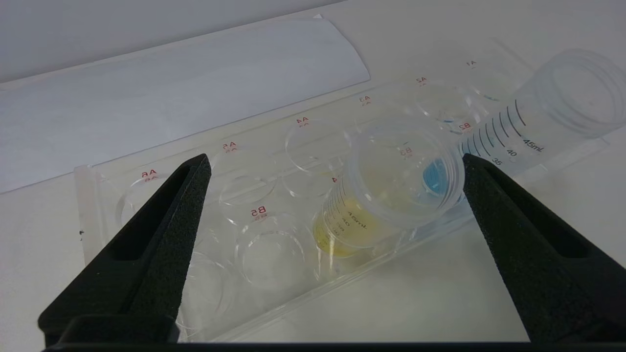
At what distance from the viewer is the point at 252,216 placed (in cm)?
20.4

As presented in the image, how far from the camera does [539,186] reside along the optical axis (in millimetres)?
231

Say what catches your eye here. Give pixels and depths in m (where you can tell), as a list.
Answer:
- yellow tube (364, 215)
- rack (98, 205): 0.204 m

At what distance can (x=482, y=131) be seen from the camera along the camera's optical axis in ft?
0.44

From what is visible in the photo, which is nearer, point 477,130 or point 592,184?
point 477,130

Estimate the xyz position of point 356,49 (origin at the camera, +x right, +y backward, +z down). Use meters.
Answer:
(0.045, -0.302, -0.119)

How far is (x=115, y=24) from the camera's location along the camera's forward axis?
263 millimetres

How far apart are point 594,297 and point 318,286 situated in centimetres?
13.8

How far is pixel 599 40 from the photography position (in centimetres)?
33.2

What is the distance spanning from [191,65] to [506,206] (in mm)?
265

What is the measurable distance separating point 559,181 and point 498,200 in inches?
7.48

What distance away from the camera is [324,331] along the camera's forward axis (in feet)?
0.57

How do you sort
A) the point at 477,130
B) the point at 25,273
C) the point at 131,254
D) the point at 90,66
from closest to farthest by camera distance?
the point at 131,254 → the point at 477,130 → the point at 25,273 → the point at 90,66

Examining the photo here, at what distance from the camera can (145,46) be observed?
28.8 centimetres

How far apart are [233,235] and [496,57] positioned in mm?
299

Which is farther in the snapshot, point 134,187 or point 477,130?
point 134,187

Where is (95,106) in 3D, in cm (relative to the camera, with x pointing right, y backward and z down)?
(-16.7, -24.4, -5.2)

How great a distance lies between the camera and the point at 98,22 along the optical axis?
0.26 metres
